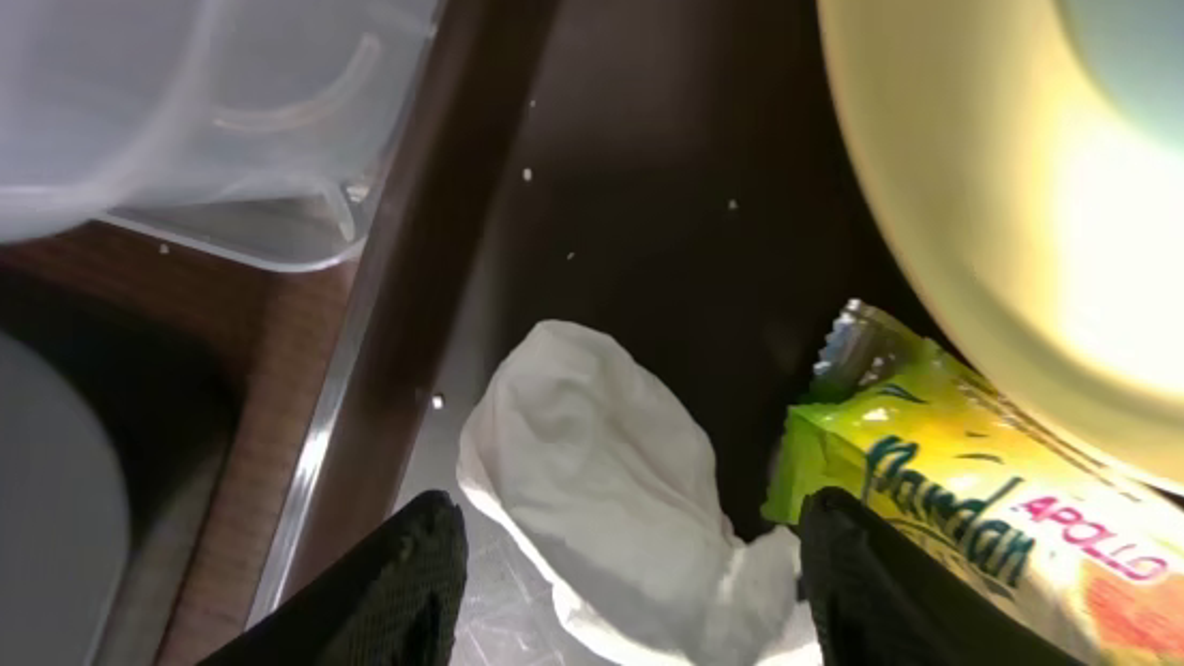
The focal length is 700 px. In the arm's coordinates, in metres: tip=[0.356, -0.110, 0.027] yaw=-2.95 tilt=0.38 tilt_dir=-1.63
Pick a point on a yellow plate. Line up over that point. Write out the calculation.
Yellow plate: at (1095, 251)
Going straight down, the gripper lands at: (618, 519)
Error right in the image ~ 0.091 m
Error up in the image ~ 0.037 m
Image right, in the arm's axes = (cos(yaw), sin(yaw)) = (cos(-2.95), sin(-2.95)) = (-0.982, -0.190)
Image up, in the arm's axes = (-sin(yaw), cos(yaw)) = (0.190, -0.982)
Move = error right * image right + error up * image up = 0.091 * (-0.982, -0.190) + 0.037 * (0.190, -0.982) = (-0.082, -0.054) m
New position = tip + move = (0.356, -0.110) + (-0.082, -0.054) = (0.274, -0.164) m
Distance to move = sqrt((-0.082)**2 + (-0.054)**2) = 0.098 m
Lined up to begin with (within 0.02 m)? 0.098 >= 0.02, so no
